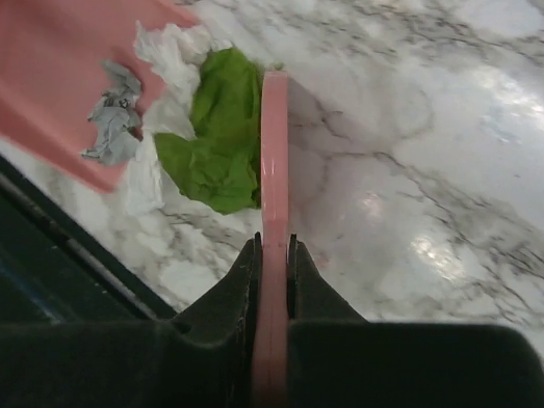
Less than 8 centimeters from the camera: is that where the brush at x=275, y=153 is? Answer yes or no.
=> no
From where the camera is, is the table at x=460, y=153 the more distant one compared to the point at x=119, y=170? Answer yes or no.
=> no
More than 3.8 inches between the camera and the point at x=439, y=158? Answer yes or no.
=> yes
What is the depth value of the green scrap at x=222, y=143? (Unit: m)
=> approx. 0.239 meters
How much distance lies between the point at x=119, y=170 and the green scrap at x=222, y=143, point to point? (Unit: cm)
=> approx. 10.5 centimeters
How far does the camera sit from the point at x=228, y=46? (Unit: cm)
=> approx. 25.0 centimeters
